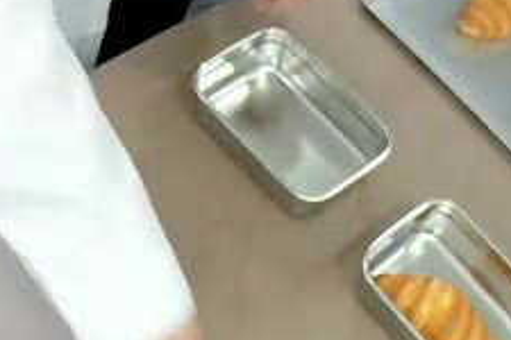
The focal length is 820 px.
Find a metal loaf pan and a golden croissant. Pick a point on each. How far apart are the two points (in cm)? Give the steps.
Metal loaf pan: at (439, 243), depth ≈ 79.8 cm
Golden croissant: at (444, 313), depth ≈ 72.9 cm
Offset in the image plane ≈ 6.6 cm
Depth offset = 79.8 − 72.9 = 6.9 cm
Straight-line distance = √(offset in the image plane² + depth offset²) = √(6.6² + 6.9²) = 9.5 cm
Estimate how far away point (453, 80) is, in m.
0.897
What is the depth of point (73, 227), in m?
0.550
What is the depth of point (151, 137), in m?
0.799
